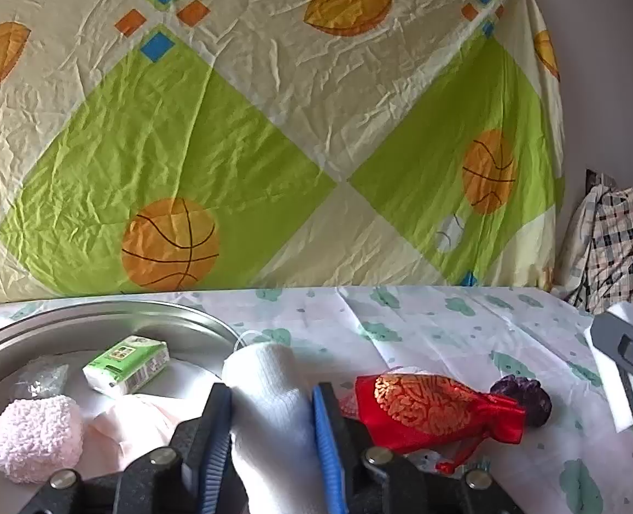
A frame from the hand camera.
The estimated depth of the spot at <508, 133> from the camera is 53 centimetres.
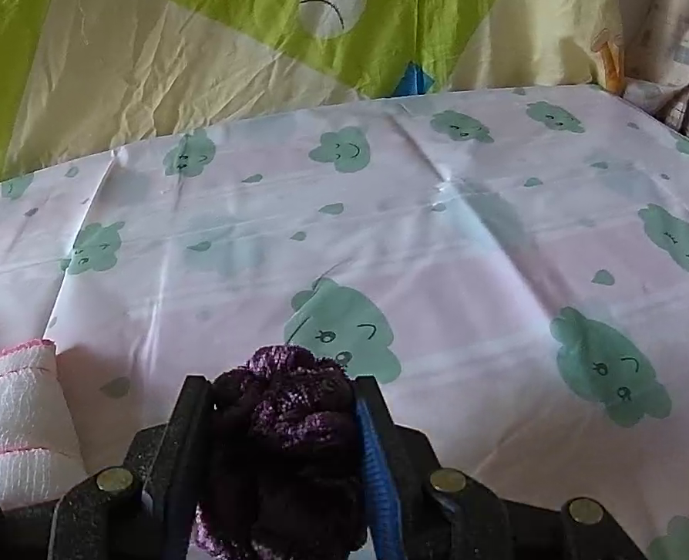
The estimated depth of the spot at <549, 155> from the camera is 30 centimetres.
